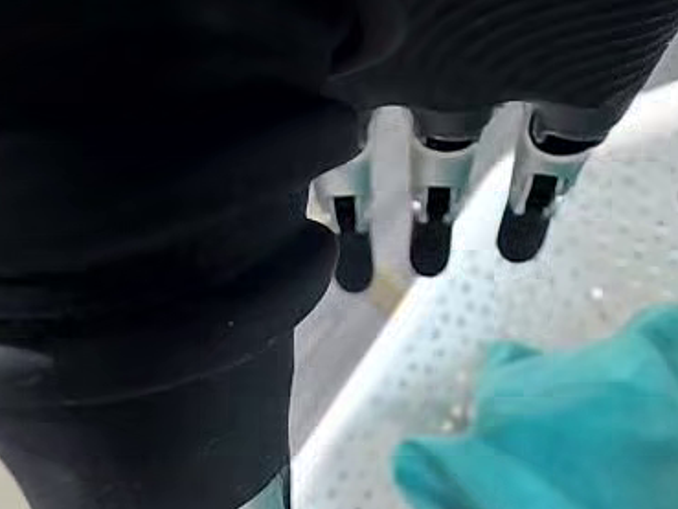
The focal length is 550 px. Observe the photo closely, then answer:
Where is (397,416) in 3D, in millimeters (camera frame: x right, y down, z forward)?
(26, 73, 241)

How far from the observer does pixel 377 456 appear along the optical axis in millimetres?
235

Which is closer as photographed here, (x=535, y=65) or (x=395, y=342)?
(x=535, y=65)

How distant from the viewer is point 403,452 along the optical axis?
0.235m

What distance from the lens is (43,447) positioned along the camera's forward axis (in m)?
0.061

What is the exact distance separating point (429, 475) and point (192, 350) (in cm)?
19.8

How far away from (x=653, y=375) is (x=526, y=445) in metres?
0.059

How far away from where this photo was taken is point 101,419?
0.194 ft

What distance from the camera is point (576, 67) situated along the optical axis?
0.084 metres

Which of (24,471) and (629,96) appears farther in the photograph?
(629,96)

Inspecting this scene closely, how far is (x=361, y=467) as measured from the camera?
0.231 metres

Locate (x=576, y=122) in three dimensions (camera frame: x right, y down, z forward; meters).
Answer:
(0.045, -0.025, 0.105)

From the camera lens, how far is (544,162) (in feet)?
0.423

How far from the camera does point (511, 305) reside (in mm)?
271

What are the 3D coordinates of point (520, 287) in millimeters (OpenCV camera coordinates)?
(92, 17, 274)

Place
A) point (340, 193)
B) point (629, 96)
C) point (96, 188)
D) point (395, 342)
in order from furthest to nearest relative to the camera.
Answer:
point (395, 342)
point (340, 193)
point (629, 96)
point (96, 188)

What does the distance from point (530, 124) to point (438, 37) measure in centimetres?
5.4

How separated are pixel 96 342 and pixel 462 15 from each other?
0.186ft

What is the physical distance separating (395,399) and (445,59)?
0.186 m

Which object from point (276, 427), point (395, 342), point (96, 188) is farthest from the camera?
point (395, 342)

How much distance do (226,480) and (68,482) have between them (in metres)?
0.016

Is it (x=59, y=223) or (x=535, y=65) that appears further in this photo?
(x=535, y=65)

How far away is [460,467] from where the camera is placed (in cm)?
22.4
